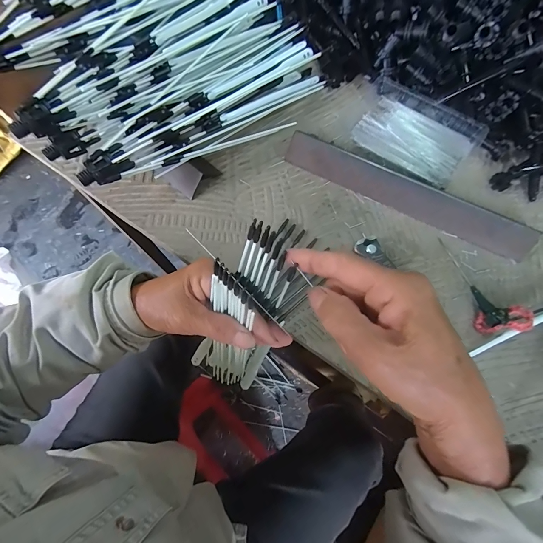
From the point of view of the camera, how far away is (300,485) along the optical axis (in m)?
0.429

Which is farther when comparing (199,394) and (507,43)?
(199,394)

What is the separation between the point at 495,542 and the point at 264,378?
0.938 metres

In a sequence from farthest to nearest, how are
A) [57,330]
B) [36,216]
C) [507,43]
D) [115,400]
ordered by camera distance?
[36,216]
[115,400]
[507,43]
[57,330]

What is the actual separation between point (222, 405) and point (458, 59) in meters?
1.013

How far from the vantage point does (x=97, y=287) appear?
26.4 cm

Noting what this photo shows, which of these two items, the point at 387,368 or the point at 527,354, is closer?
the point at 387,368

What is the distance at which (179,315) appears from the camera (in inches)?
9.54

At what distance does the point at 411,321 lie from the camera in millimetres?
156

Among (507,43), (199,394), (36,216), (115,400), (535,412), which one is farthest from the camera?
(36,216)

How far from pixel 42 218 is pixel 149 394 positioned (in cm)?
122.2

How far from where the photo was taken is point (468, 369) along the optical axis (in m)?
0.155

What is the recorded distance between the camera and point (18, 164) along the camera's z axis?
138.1cm

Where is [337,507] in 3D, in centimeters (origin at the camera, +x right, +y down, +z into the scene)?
(8.8, 31.4, 42.1)

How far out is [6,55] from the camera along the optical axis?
302 millimetres

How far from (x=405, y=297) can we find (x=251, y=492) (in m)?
0.420

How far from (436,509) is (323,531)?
32.9 centimetres

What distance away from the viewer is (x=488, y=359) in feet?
1.005

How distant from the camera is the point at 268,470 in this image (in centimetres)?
46.7

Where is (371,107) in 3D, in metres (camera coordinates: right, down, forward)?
(0.130, -0.213, 0.411)

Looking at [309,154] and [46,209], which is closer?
[309,154]

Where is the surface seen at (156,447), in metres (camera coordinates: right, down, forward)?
(-0.154, 0.234, 0.420)

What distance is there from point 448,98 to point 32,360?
522 millimetres
